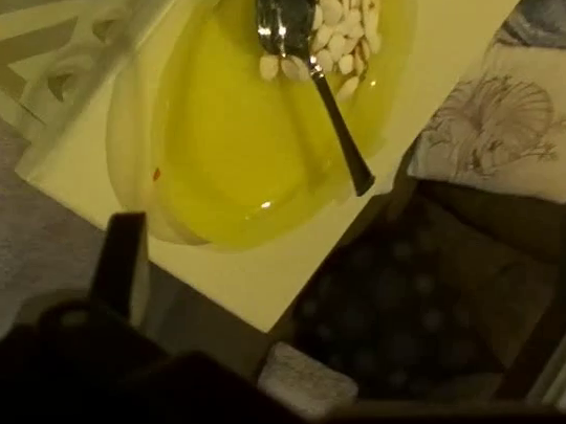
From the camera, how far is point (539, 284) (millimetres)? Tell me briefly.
1754 millimetres, roughly.
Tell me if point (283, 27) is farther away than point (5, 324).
Nope
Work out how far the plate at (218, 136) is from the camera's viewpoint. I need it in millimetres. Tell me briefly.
421 millimetres from the camera.
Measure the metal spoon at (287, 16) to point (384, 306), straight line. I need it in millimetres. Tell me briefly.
Straight line: 1566 millimetres.
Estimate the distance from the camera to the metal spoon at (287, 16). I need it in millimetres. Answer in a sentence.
Its depth is about 401 millimetres.
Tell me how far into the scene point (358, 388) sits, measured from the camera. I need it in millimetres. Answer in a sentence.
Its depth is about 1949 millimetres.
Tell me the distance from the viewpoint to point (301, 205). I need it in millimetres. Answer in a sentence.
It's roughly 483 millimetres from the lens.
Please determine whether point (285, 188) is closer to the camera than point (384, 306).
Yep
